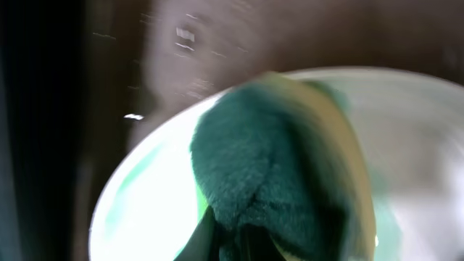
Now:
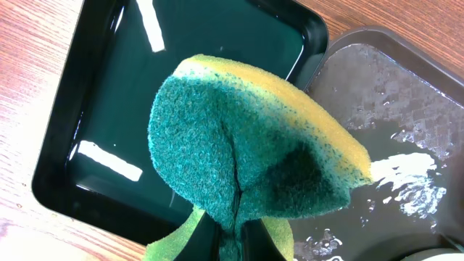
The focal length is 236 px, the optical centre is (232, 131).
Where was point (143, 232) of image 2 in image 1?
out of view
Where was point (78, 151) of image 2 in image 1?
out of view
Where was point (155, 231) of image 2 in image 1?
out of view
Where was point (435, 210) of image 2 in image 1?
out of view
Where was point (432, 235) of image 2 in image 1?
out of view
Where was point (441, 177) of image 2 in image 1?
out of view
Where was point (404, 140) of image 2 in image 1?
out of view
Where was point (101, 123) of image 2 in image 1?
out of view
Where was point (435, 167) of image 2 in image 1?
out of view
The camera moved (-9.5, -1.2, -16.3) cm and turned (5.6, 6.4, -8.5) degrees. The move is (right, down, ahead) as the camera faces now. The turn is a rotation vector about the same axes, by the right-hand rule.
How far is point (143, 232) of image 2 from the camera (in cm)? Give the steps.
Match in image 1: out of view, so can't triangulate
Depth by eye ≈ 26.2 cm
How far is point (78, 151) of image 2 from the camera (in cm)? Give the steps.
Match in image 1: out of view, so can't triangulate
Depth by eye ≈ 25.5 cm
